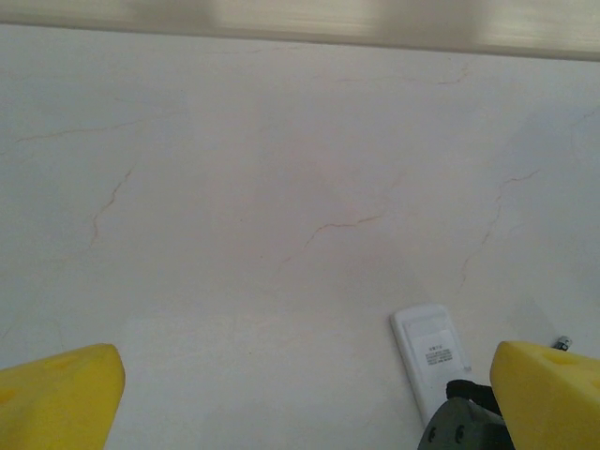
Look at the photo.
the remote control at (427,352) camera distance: 12.7 inches
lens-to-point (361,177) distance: 16.6 inches
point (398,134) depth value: 18.0 inches
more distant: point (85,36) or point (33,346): point (85,36)
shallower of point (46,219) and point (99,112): point (46,219)
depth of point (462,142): 18.3 inches
